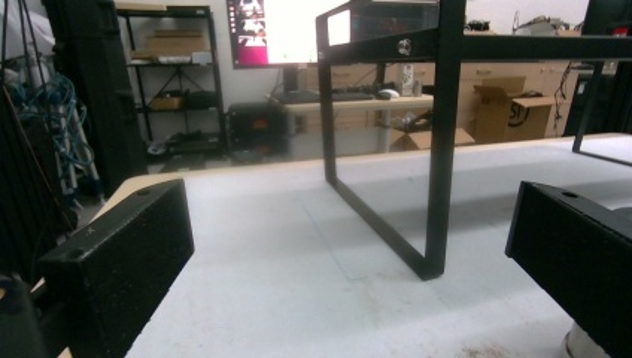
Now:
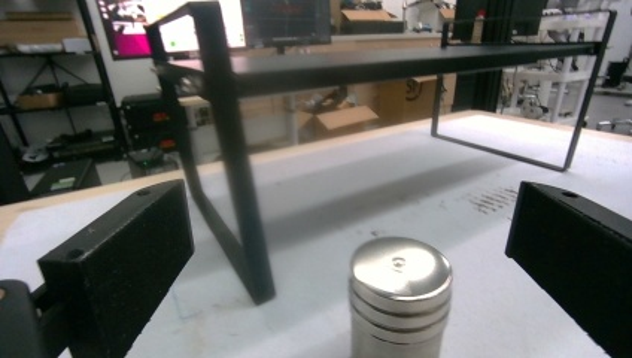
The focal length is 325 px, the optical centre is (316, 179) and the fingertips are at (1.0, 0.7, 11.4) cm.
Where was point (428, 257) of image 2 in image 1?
out of view
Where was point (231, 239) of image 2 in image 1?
[379, 219]
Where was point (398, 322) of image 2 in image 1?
out of view
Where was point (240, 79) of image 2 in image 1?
[464, 42]
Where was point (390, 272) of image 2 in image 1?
out of view
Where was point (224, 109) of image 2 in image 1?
[447, 69]
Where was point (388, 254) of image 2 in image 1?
out of view
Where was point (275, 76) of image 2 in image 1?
[494, 43]
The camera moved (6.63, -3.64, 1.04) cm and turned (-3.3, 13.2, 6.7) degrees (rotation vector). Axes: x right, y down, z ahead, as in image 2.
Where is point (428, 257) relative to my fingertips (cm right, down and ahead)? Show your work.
Same point in image 1: out of view, so can't triangulate
Depth by eye ≈ 13.5 cm
Right of the camera = (x - centre x) · depth / focal length = (428 - 316) · 13.5 / 325 = 4.7 cm
Down from the camera = (y - centre y) · depth / focal length = (257 - 179) · 13.5 / 325 = 3.2 cm
From the fingertips = (right, down, depth) - fingertips = (4.7, 3.2, 13.5) - (1.0, 0.7, 11.4) = (3.7, 2.5, 2.1) cm
Would closing now pinch that exact spot? no
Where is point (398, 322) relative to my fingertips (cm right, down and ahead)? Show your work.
Same point in image 1: out of view, so can't triangulate
Depth by eye ≈ 12.0 cm
Right of the camera = (x - centre x) · depth / focal length = (398 - 316) · 12.0 / 325 = 3.0 cm
Down from the camera = (y - centre y) · depth / focal length = (322 - 179) · 12.0 / 325 = 5.3 cm
From the fingertips = (right, down, depth) - fingertips = (3.0, 5.3, 12.0) - (1.0, 0.7, 11.4) = (2.0, 4.6, 0.6) cm
Would closing now pinch that exact spot? no
